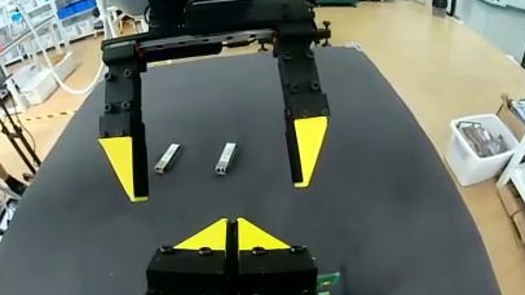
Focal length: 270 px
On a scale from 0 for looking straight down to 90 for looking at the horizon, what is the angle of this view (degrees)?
46
